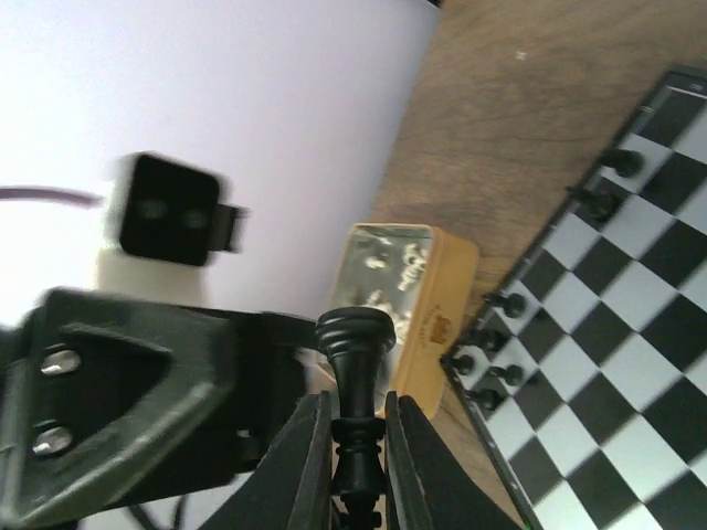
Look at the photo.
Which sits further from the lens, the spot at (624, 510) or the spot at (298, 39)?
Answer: The spot at (298, 39).
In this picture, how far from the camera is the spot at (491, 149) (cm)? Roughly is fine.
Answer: 44 cm.
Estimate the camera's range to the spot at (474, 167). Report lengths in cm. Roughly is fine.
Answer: 45 cm.
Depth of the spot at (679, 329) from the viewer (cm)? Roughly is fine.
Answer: 23 cm.
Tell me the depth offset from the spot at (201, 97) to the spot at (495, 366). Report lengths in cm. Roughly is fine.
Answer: -26 cm.
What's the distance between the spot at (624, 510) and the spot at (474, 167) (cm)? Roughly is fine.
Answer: 32 cm.
